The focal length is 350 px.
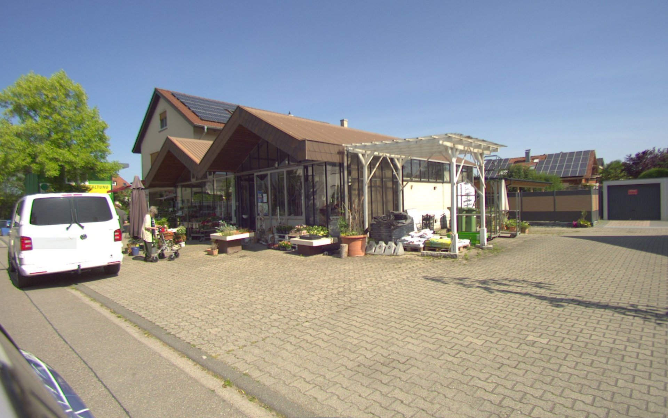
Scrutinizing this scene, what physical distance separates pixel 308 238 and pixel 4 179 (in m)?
27.8

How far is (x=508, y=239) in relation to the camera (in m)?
11.6

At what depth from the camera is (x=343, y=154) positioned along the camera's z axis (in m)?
10.0

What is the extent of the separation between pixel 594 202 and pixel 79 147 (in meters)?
35.1

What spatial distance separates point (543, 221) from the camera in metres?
21.4

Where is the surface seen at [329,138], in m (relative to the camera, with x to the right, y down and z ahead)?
(0.04, -2.23, 11.42)

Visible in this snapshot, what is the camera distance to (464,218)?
13.8 meters

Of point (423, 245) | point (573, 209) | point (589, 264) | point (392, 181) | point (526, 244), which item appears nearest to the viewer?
point (589, 264)

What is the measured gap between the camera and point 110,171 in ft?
99.9

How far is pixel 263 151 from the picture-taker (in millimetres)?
14100

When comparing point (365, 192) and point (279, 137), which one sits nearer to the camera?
point (279, 137)

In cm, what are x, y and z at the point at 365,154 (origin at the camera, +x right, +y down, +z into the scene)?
(107, -152, 1021)

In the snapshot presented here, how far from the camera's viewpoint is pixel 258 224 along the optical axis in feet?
41.6

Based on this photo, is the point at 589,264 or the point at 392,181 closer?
the point at 589,264

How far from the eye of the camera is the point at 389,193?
12146 millimetres

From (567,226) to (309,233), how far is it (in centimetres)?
1749

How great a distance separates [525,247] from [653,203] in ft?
59.3

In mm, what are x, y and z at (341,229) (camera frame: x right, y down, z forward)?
(392, 640, 10471)

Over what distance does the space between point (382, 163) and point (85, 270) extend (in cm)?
884

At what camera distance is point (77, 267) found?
7245mm

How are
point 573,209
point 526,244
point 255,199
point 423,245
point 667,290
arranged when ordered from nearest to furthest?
point 667,290 → point 423,245 → point 526,244 → point 255,199 → point 573,209

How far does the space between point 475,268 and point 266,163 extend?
33.4 ft

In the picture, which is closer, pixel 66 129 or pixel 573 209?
pixel 573 209
